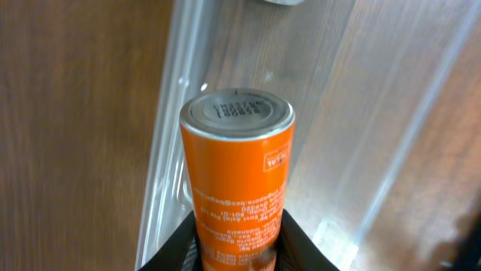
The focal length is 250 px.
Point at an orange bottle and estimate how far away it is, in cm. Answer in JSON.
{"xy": [236, 120], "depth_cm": 5.9}
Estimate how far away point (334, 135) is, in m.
0.237
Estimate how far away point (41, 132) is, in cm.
21.5
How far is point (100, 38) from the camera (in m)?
0.194
